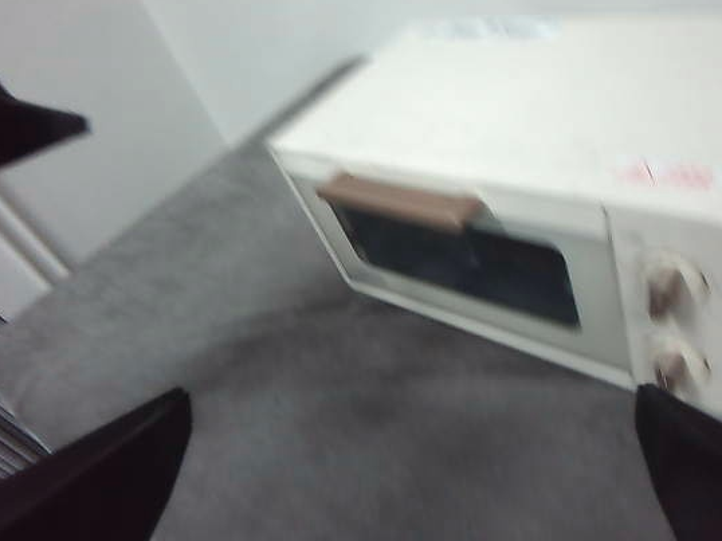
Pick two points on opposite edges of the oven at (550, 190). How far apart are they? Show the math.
Physical size ≈ 27.1 cm
Edge pixels: (547, 20), (555, 362)
Apparent size = √((555 − 547)² + (362 − 20)²) = 342 px
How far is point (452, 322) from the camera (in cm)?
54.1
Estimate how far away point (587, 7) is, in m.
0.756
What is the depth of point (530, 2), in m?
0.794
